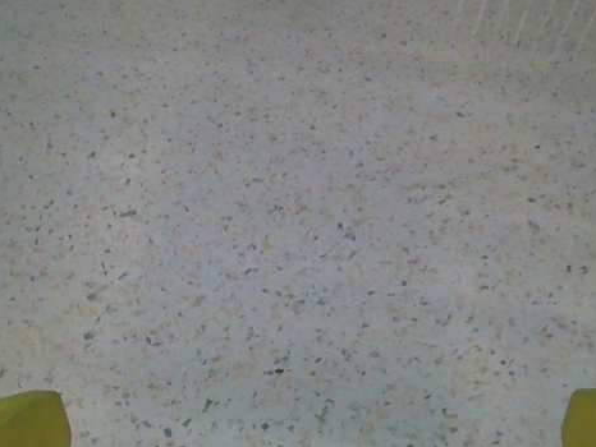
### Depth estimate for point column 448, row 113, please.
About 27.8 cm.

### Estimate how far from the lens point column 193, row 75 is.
About 29.8 cm.

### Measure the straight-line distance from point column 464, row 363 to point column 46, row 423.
About 14.6 cm.

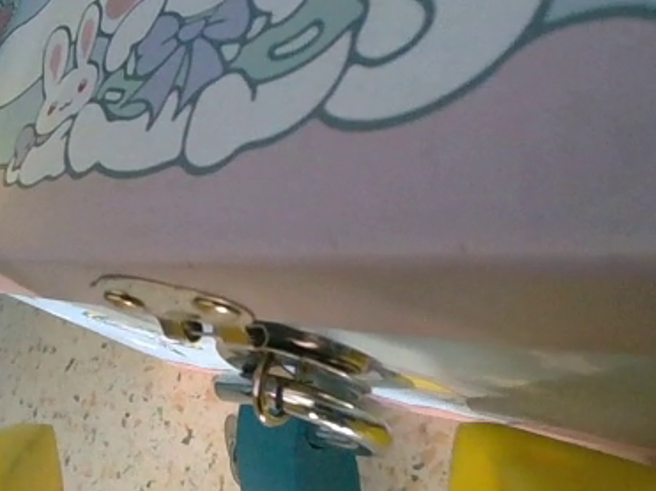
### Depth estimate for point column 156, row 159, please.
About 6.3 cm.

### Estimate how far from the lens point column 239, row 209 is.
About 5.3 cm.

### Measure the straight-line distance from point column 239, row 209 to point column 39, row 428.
About 5.2 cm.

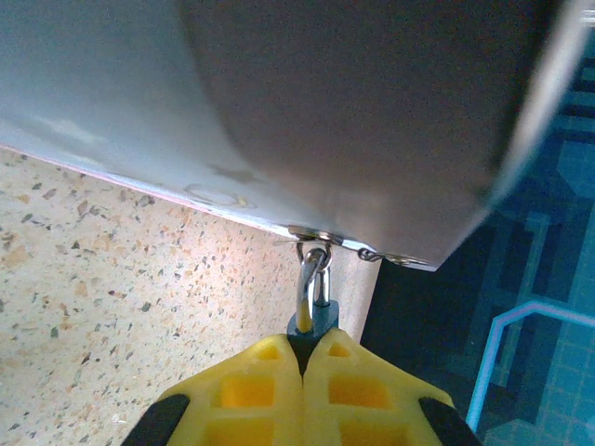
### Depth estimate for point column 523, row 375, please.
About 58.9 cm.

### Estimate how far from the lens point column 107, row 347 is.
About 10.9 cm.

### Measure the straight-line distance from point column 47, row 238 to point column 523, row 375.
About 70.9 cm.

